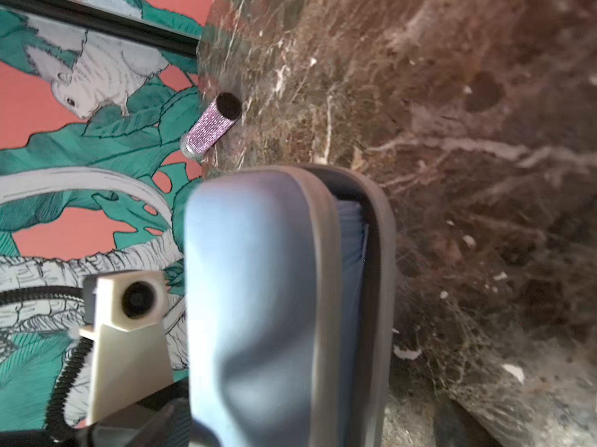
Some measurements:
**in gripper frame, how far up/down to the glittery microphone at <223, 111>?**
Up by 5.8 cm.

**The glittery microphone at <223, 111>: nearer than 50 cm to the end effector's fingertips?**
Yep.

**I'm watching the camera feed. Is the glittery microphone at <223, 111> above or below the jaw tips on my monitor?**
Above.

